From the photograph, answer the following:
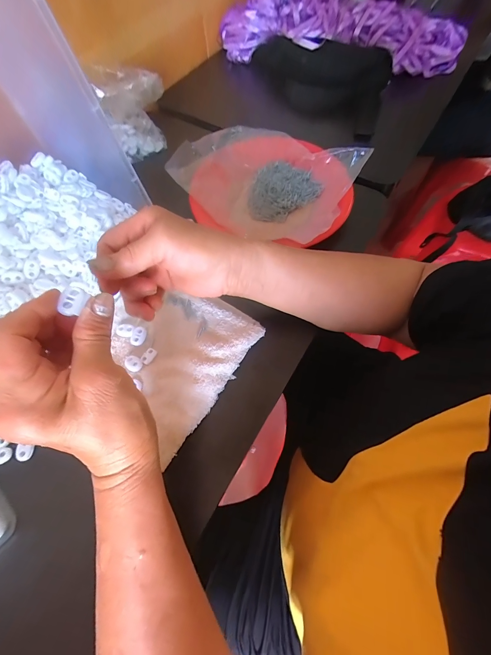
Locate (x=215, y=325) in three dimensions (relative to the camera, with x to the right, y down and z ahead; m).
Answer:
(-0.035, -0.003, 0.334)

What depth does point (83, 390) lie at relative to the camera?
0.166m

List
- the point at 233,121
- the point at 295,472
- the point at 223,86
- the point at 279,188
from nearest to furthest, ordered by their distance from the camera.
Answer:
the point at 295,472 < the point at 279,188 < the point at 223,86 < the point at 233,121

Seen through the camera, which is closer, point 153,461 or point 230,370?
point 153,461

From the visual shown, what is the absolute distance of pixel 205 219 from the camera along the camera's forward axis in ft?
1.362

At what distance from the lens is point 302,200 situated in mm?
434

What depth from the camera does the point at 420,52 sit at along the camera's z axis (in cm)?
57.5

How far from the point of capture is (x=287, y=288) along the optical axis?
284 millimetres

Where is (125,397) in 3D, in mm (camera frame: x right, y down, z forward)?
(-77, 45, 184)

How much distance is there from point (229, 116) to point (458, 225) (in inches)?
24.83

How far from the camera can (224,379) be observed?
30.9cm

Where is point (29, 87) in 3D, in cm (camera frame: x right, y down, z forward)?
(-23.1, -25.7, 30.6)

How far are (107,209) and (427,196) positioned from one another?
1.156m

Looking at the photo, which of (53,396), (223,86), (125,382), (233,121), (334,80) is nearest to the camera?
(53,396)

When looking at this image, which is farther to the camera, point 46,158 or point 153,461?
point 46,158

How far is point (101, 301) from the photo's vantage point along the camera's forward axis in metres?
0.196

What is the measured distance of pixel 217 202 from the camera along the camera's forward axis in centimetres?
41.2

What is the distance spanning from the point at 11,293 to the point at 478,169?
54.44 inches

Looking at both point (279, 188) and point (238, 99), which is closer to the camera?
point (279, 188)

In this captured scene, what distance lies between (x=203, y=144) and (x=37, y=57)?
0.683 feet

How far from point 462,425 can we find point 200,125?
611 millimetres

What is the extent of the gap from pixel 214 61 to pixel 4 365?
2.449 ft

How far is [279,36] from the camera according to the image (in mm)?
546
